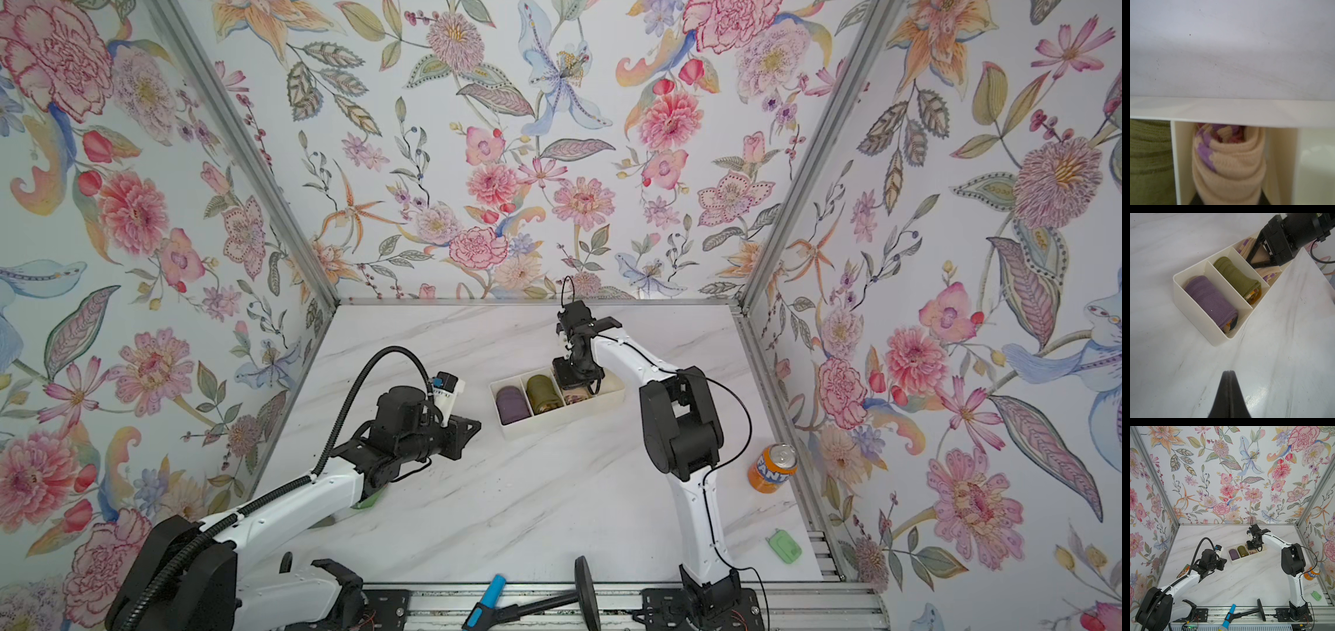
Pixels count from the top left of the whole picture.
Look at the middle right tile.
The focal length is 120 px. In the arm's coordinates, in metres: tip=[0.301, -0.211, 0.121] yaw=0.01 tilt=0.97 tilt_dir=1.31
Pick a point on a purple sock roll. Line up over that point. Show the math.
Purple sock roll: pixel (1210, 299)
Spot straight below the gripper: (1202, 376)
Offset right in the image ≈ -0.008 m (measured in the arm's xy plane; from this camera angle, the point appears right of the landing spot)
Offset up in the image ≈ 0.103 m
Image right, in the arm's axes = (cos(yaw), sin(yaw)) = (cos(0.01), sin(0.01)) = (1.000, 0.010)
Image up, in the arm's axes = (-sin(yaw), cos(yaw)) = (-0.010, 1.000)
Move = offset right * image right + offset up * image up = -0.008 * (1.000, 0.010) + 0.103 * (-0.010, 1.000) = (-0.009, 0.103) m
New position = tip + move = (0.301, -0.211) + (-0.009, 0.103) = (0.292, -0.108) m
Distance to move = sqrt((-0.009)^2 + 0.103^2) = 0.103 m
Already lined up (within 0.02 m)? 0.103 >= 0.02, so no
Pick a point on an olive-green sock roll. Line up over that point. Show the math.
Olive-green sock roll: pixel (1235, 276)
Spot straight below the gripper: (1202, 376)
Offset right in the image ≈ 0.037 m
Offset up in the image ≈ 0.160 m
Image right, in the arm's axes = (cos(yaw), sin(yaw)) = (cos(0.01), sin(0.01)) = (1.000, 0.010)
Image up, in the arm's axes = (-sin(yaw), cos(yaw)) = (-0.010, 1.000)
Move = offset right * image right + offset up * image up = 0.037 * (1.000, 0.010) + 0.160 * (-0.010, 1.000) = (0.035, 0.160) m
New position = tip + move = (0.301, -0.211) + (0.035, 0.160) = (0.336, -0.051) m
Distance to move = sqrt(0.035^2 + 0.160^2) = 0.164 m
Already lined up (within 0.02 m)? 0.164 >= 0.02, so no
